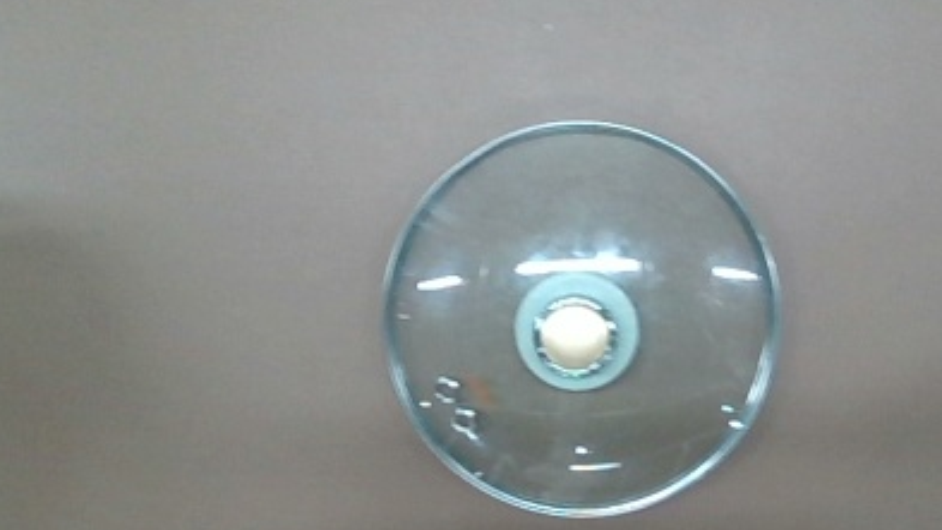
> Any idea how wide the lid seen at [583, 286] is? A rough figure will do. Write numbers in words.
twenty-four centimetres
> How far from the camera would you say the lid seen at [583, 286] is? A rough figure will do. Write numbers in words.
fifty-six centimetres
